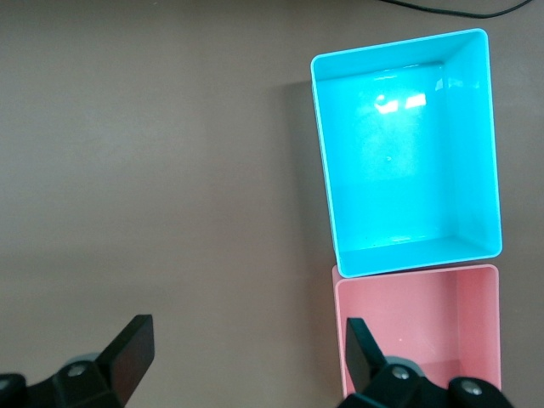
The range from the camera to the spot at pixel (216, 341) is 24.0in.
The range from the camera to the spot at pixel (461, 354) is 23.3in.
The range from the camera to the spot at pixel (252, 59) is 21.7in.
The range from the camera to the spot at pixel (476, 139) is 19.3in.
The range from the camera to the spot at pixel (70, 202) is 23.1in.
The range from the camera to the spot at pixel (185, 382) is 24.4in.
